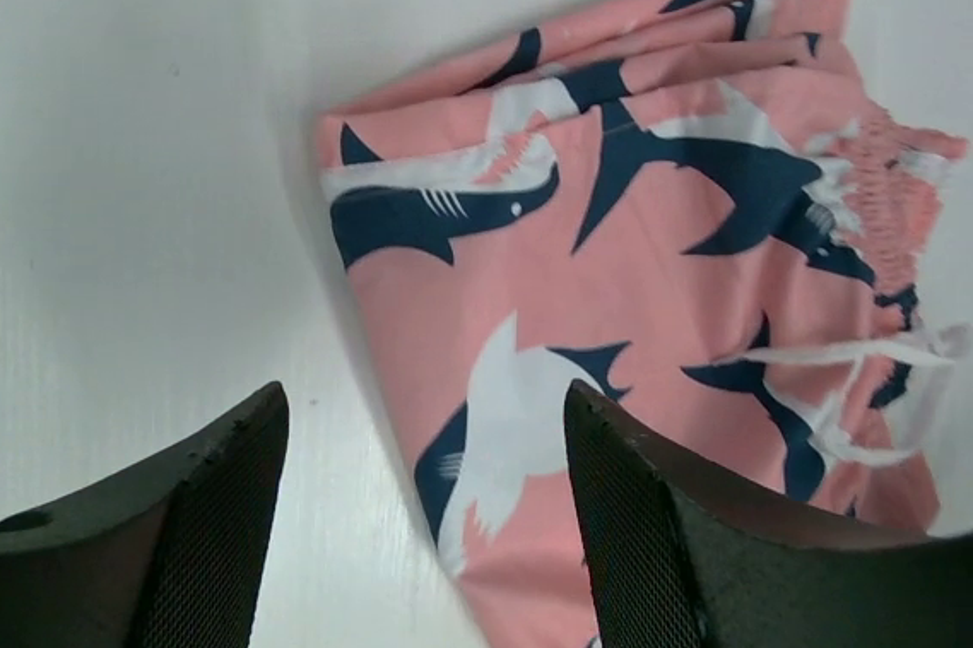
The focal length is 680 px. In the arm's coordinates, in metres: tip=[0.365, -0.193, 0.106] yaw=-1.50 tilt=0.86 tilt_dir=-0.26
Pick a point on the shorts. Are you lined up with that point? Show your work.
Shorts: at (648, 241)
Spot straight below the gripper: (325, 351)
Error right in the picture ≈ 0.123 m
Error up in the picture ≈ 0.037 m
Picture right, in the arm's axes = (cos(yaw), sin(yaw)) = (cos(-1.50), sin(-1.50)) = (0.071, -0.997)
Picture up, in the arm's axes = (-sin(yaw), cos(yaw)) = (0.997, 0.071)
Move = error right × picture right + error up × picture up = 0.123 × (0.071, -0.997) + 0.037 × (0.997, 0.071) = (0.046, -0.120) m
Goal = tip + move = (0.365, -0.193) + (0.046, -0.120) = (0.411, -0.313) m
Length of the move = √(0.046² + (-0.120)²) = 0.129 m
Lined up (within 0.02 m)? 0.129 ≥ 0.02, so no
